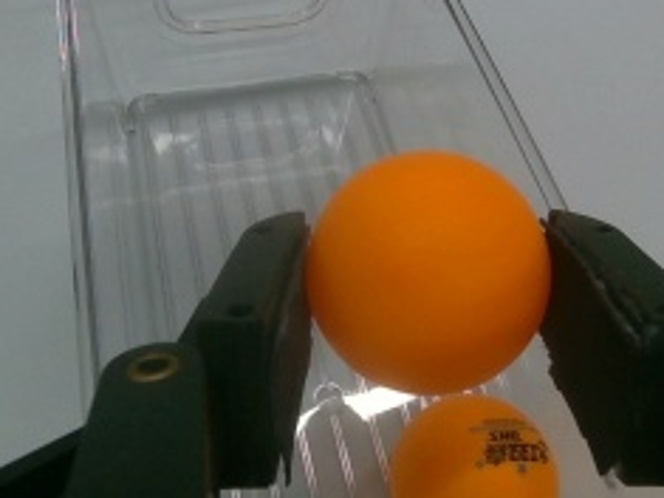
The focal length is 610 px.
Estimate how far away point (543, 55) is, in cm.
26.0
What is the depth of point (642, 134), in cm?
24.4
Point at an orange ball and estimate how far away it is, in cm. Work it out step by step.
Pixel: (428, 264)
Endpoints: (428, 154), (428, 391)
Size in pixels = 391 - 154 = 237 px
Real size ~ 3.4 cm
Depth = focal length * real size / size in pixels = 610 * 3.4 / 237 = 8.8 cm
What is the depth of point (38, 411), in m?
0.168
